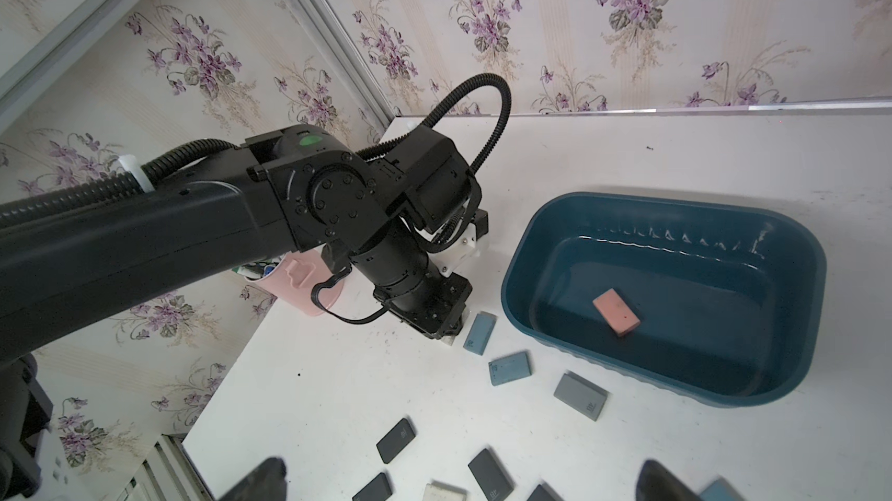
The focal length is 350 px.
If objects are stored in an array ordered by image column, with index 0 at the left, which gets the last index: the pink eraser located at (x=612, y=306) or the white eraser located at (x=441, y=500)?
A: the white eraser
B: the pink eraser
B: the pink eraser

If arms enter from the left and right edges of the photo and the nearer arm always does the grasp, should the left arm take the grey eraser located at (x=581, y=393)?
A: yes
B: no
B: no

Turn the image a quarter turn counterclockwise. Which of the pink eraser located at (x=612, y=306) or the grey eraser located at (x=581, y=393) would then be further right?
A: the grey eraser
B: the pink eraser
A: the grey eraser

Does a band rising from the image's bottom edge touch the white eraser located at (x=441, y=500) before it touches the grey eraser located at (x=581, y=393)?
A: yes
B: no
A: yes

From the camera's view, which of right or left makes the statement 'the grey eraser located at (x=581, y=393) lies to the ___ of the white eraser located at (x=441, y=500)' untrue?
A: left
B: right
A: left

